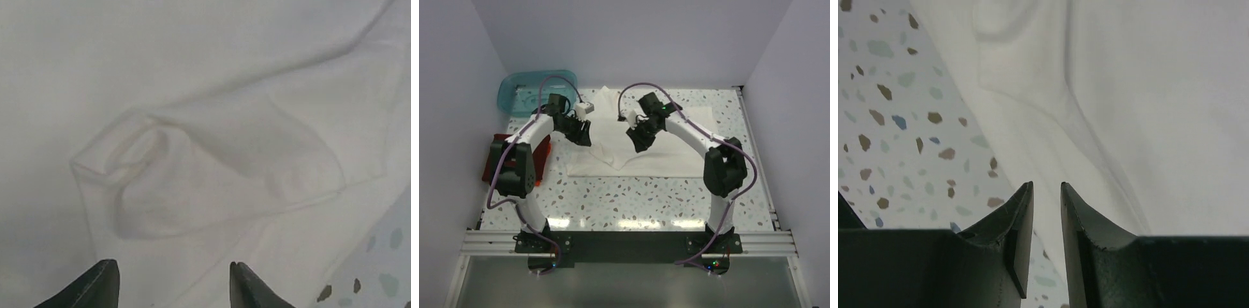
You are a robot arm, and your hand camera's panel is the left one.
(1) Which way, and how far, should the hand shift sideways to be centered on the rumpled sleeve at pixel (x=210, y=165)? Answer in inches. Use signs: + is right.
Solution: +0.7
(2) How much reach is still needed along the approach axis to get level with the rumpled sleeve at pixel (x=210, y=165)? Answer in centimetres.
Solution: 8.6
